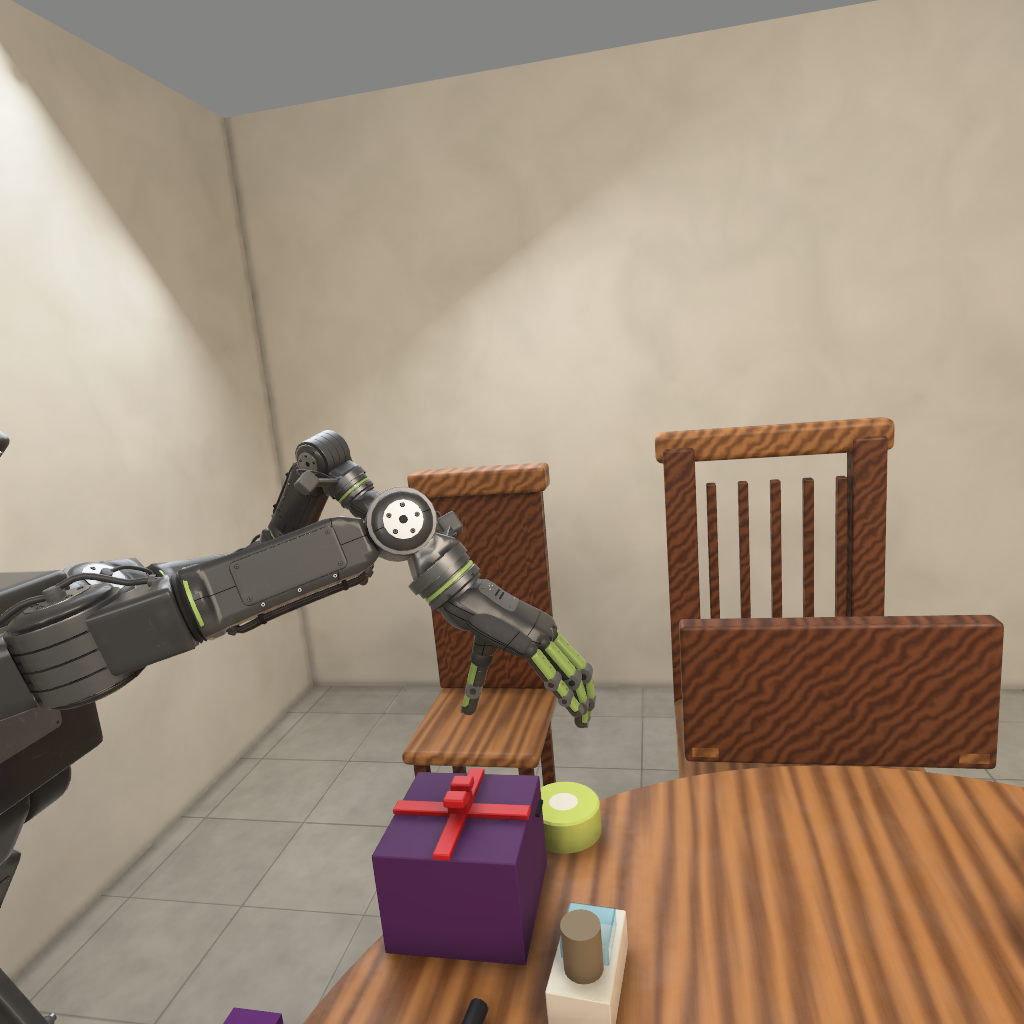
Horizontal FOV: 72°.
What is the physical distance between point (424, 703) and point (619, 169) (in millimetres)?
2399

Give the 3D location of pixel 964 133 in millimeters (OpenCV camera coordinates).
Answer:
(1603, -1341, 2483)

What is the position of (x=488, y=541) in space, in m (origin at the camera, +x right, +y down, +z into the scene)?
(-0.068, 0.085, 2.018)

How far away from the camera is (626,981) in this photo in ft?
2.655

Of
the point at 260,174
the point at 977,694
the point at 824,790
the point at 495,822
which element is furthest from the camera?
the point at 260,174

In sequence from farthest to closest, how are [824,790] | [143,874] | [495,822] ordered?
[143,874], [824,790], [495,822]

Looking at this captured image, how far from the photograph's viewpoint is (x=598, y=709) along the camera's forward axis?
118.25 inches

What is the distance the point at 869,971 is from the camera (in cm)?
79.4

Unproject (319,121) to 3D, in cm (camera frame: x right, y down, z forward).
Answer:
(-79.5, -161.3, 289.6)

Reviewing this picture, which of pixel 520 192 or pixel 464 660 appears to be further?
pixel 520 192

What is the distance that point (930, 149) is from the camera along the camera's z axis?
98.94 inches

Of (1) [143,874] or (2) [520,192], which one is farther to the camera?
(2) [520,192]

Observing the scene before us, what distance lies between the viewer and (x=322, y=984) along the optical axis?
1.754 meters

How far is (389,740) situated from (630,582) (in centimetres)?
122.0

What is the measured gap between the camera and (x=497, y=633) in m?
0.641

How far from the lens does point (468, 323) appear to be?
2.959m

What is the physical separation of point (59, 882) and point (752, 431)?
2294 millimetres

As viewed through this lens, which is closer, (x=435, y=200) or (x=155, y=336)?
(x=155, y=336)

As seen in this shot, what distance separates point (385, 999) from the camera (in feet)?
2.671

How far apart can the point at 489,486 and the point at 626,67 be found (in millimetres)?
1809

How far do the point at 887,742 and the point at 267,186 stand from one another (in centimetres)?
303.4

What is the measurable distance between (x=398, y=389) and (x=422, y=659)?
1272 millimetres

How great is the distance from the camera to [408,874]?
2.774 feet
